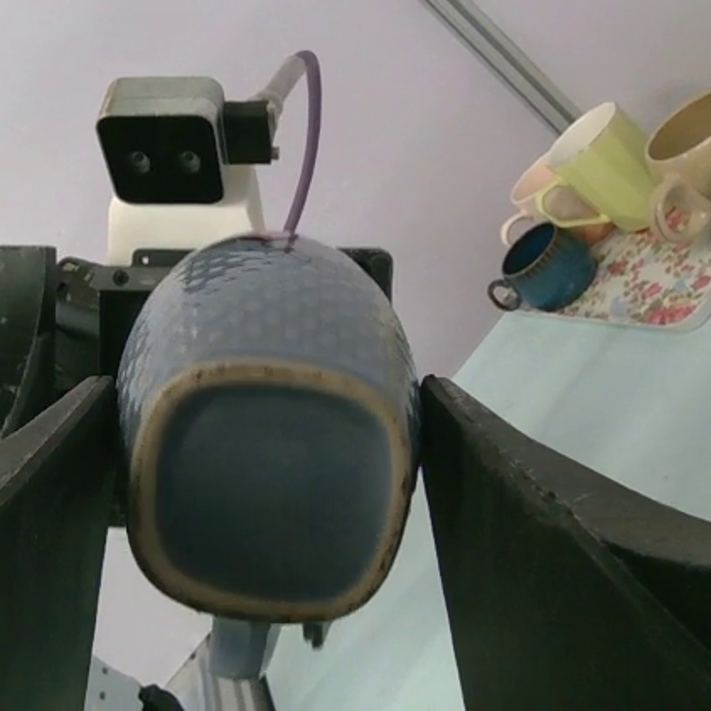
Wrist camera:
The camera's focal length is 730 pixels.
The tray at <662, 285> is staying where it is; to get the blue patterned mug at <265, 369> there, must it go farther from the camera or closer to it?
Farther.
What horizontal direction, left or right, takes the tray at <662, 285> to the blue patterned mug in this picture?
Left.
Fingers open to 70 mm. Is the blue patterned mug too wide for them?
No.
